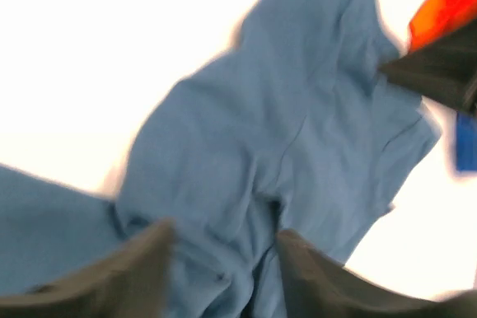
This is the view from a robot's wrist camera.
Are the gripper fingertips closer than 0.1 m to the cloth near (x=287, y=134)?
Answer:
No.
